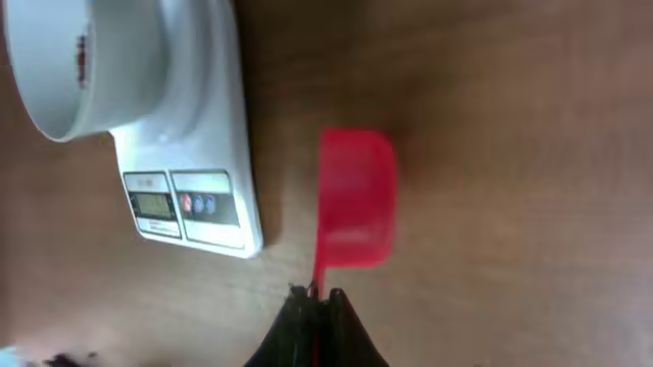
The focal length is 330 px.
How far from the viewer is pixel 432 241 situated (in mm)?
177

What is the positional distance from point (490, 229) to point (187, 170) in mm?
203

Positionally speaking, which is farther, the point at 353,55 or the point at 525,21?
the point at 353,55

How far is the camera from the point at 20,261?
21.60 inches

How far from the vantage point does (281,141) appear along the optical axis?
0.22m

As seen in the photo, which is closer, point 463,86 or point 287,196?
point 463,86

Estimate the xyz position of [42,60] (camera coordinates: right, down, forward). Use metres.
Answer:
(-0.193, -0.084, 0.225)

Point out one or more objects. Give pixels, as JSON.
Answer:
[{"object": "red scoop", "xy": [355, 199]}]

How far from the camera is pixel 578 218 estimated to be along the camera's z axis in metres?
0.14

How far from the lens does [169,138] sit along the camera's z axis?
0.751 feet

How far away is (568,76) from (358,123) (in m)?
0.10

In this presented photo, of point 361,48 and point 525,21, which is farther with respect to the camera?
point 361,48

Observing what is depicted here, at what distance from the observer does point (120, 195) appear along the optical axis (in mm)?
347

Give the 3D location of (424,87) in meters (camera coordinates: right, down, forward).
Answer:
(0.052, -0.049, 0.169)

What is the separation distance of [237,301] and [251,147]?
126 mm

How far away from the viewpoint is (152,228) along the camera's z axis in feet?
0.96

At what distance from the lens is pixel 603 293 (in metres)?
0.14

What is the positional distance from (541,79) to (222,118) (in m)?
0.18
